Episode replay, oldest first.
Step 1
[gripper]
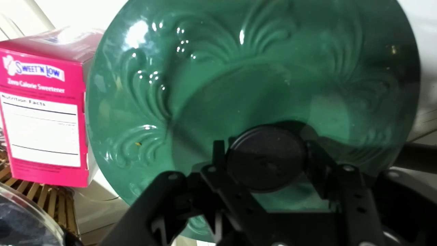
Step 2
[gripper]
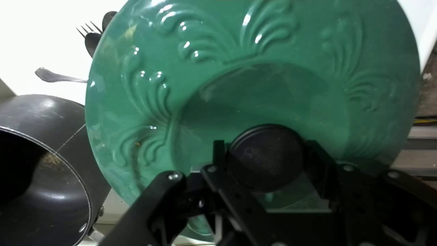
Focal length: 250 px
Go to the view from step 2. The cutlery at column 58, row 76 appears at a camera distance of 0.33 meters.
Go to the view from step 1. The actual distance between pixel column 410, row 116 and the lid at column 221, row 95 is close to 0.13 meters.
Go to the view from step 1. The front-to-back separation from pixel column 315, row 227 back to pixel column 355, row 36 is 0.05 meters.
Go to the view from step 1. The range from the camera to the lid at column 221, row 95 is 0.15 meters.
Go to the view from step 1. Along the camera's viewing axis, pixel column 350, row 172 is 0.12 meters out.
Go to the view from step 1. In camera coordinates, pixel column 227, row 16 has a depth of 0.13 meters.
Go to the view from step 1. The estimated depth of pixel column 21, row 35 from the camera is 0.32 meters.
